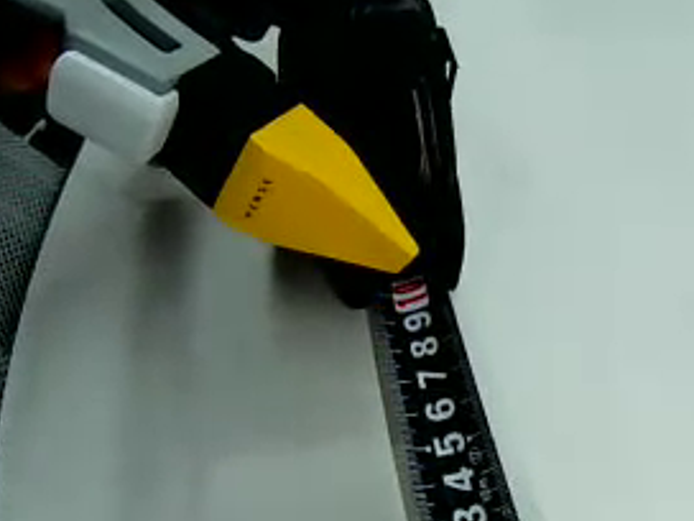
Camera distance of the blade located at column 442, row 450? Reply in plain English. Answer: Close to 0.127 m.
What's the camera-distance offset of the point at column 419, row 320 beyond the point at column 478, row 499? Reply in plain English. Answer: By about 0.048 m.
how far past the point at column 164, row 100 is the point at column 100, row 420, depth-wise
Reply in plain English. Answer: by 0.067 m
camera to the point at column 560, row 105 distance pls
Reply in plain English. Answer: Maybe 0.210 m.
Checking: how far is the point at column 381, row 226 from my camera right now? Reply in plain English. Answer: 0.136 m, roughly.
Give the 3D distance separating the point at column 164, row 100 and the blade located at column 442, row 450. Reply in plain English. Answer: ~0.108 m
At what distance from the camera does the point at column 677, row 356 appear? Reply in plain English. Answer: 0.135 m, roughly.
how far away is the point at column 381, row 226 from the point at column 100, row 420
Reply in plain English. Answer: My estimate is 0.132 m.
